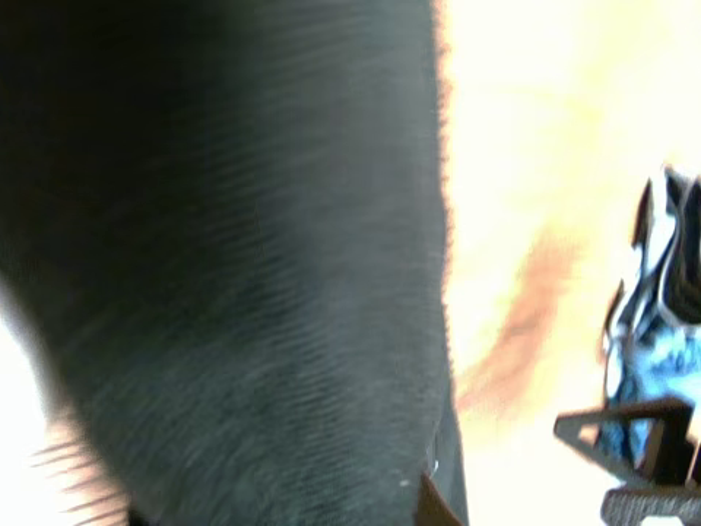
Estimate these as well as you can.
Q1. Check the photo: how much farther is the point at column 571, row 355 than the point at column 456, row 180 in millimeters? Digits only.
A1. 211

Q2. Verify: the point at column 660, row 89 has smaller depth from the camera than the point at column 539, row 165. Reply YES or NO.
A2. NO

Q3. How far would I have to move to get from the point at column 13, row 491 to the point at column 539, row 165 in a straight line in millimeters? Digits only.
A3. 291

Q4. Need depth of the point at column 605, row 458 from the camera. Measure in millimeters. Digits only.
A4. 285

